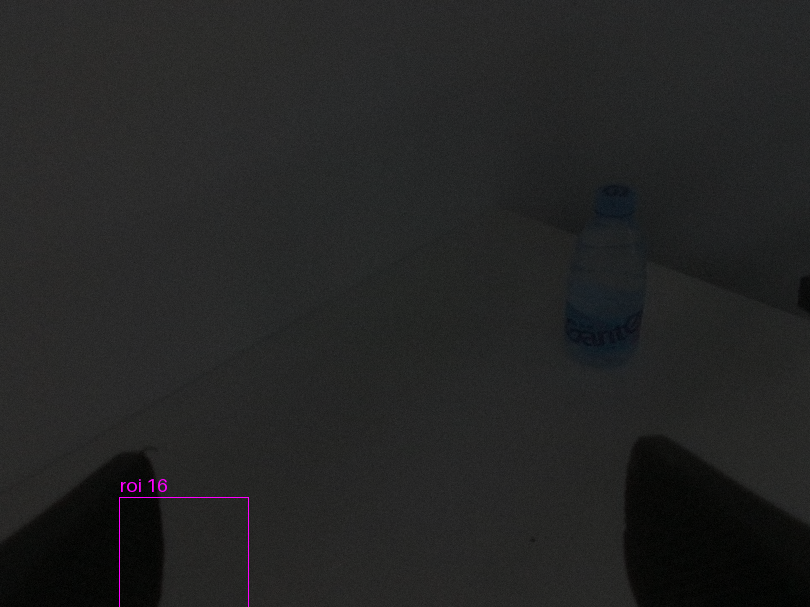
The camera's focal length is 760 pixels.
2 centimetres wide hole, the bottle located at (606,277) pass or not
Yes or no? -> No
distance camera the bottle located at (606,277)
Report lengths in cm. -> 62 centimetres
